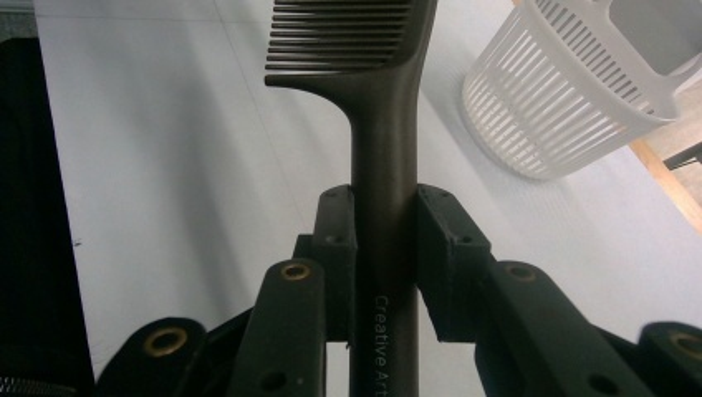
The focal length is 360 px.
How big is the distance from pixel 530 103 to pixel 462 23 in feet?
0.627

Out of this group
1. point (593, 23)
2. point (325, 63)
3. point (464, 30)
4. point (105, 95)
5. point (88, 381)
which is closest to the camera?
point (325, 63)

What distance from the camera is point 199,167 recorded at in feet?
0.667

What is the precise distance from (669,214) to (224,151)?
0.429m

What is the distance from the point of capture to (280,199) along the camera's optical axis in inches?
8.35

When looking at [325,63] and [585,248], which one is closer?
[325,63]

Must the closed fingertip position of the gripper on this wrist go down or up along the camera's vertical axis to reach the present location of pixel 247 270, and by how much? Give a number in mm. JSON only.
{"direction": "down", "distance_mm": 31}

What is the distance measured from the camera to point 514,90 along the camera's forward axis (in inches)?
10.48

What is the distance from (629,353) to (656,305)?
1.017ft

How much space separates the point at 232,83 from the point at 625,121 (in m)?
0.260

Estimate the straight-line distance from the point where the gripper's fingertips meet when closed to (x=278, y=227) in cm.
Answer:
10.4

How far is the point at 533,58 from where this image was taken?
0.248m

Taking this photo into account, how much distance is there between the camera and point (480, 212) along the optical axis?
0.879 ft

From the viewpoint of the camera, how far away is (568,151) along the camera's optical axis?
26.8 cm

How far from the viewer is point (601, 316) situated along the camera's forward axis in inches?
10.29

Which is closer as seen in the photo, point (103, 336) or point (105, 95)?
point (103, 336)

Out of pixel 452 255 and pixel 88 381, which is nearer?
pixel 452 255

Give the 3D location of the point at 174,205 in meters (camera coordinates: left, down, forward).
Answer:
(0.092, 0.004, 0.188)

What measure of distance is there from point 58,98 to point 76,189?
0.058m

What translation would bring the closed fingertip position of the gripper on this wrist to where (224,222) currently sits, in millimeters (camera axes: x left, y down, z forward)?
(77, 7, 81)

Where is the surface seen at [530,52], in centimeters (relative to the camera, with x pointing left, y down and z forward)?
(-12.6, -10.2, 25.0)

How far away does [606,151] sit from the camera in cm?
26.4

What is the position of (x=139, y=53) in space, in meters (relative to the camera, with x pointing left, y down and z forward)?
(0.133, -0.091, 0.225)

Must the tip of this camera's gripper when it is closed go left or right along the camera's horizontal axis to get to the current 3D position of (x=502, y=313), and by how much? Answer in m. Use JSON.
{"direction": "right", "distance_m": 0.017}

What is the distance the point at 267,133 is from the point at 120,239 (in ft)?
0.339

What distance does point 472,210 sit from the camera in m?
0.265

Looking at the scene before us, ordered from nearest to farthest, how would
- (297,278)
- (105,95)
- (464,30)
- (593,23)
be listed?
(297,278), (105,95), (593,23), (464,30)
